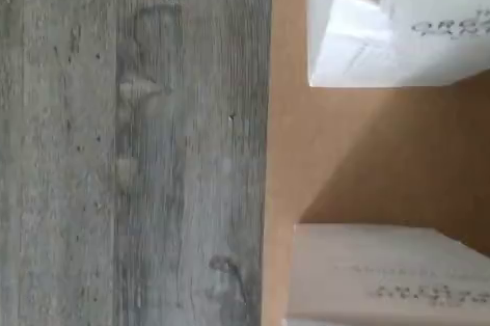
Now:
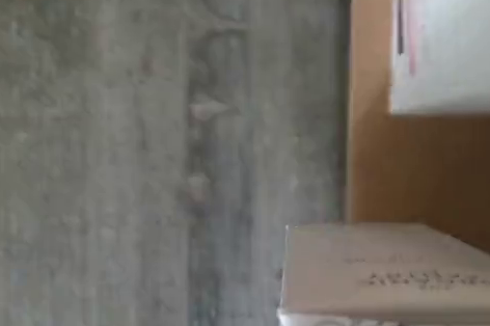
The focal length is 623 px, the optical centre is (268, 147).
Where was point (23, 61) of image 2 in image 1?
out of view
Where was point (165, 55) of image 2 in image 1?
[93, 32]
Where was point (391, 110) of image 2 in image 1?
[311, 82]
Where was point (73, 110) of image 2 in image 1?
out of view
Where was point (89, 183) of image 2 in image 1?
[12, 164]
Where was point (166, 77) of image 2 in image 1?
[94, 54]
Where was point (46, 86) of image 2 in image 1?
out of view
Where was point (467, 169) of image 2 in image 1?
[392, 143]
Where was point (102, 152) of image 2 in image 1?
[26, 132]
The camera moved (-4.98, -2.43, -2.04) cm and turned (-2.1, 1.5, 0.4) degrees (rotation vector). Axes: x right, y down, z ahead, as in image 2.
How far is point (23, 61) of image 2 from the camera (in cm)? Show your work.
In image 1: out of view, so can't triangulate
Estimated depth ≈ 38.7 cm
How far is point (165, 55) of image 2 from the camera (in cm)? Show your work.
In image 1: (93, 32)
Lens distortion: small
Corrected for the turn = (93, 32) rotated by (2.1, -1.5, -0.4) degrees = (73, 9)
Shift in x = 73 - 165 = -92 px
Pixels from centre = 73 - 268 = -195 px
Depth = (focal length * move right - pixels from centre * move ahead) / shift = (623 * (-4.98) - (-195) * (-2.04)) / (-92) = (-3102.54 - 397.8) / (-92) = -3500.34 / (-92) = 38.0 cm
